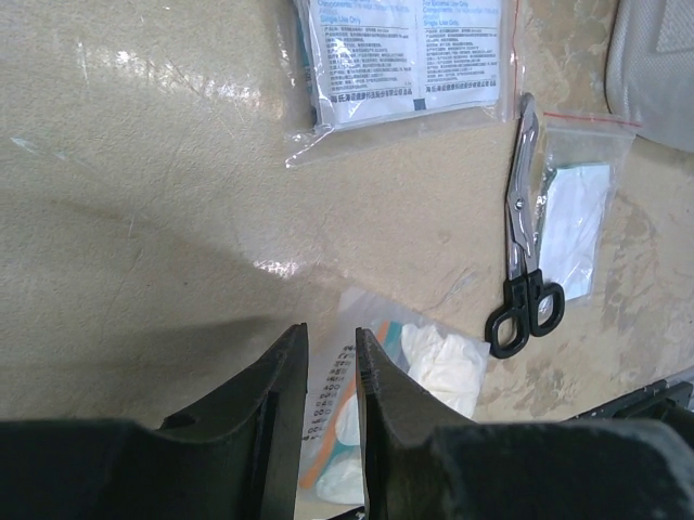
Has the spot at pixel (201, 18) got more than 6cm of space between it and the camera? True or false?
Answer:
True
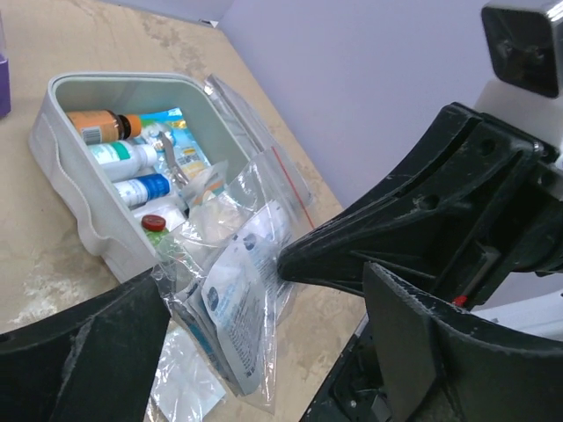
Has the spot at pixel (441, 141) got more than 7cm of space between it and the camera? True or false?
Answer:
True
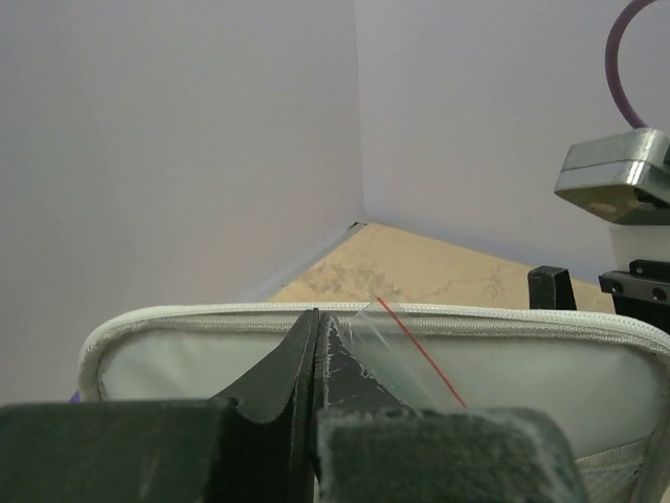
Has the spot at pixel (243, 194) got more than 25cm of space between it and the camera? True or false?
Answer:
True
